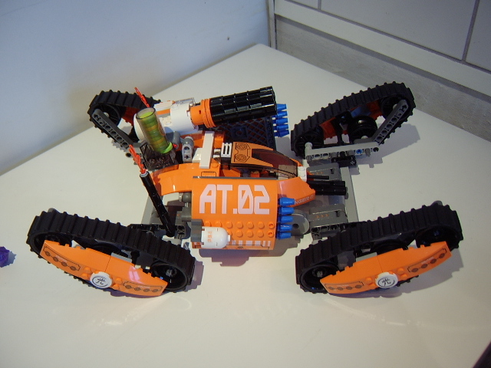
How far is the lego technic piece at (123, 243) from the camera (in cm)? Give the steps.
Edges: (27, 235), (192, 277)
Real size ~ 13.6 cm
Size in pixels = sqrt((192 - 27)**2 + (277 - 235)**2) = 170 px
Focal length ~ 440 px
Distance from the camera = focal length * real size / size in pixels = 440 * 13.6 / 170 = 35.2 cm
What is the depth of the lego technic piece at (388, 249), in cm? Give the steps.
Edges: (295, 276), (462, 233)
Real size ~ 13.4 cm
Size in pixels = sqrt((462 - 295)**2 + (276 - 233)**2) = 172 px
Distance from the camera = focal length * real size / size in pixels = 440 * 13.4 / 172 = 34.3 cm
